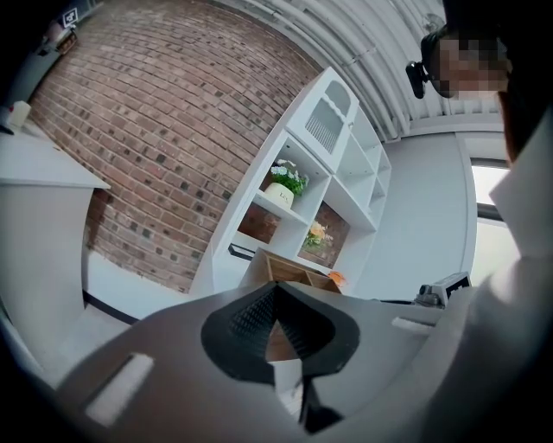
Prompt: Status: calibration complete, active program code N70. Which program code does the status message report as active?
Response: The code is N70.

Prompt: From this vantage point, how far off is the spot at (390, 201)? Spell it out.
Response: one hundred twelve centimetres

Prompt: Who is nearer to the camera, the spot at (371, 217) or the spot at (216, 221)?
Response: the spot at (216, 221)

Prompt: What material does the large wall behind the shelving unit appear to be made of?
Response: Brick

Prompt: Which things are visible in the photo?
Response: The photo shows a shelving unit, potted plants, a wall, a wooden box, part of a person and a gripper.

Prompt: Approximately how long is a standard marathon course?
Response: About 42.2 kilometres

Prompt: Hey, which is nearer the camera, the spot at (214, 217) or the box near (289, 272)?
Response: the box near (289, 272)

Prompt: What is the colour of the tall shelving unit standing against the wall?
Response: White

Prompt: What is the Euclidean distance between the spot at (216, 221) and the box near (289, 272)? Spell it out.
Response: fifty-four centimetres

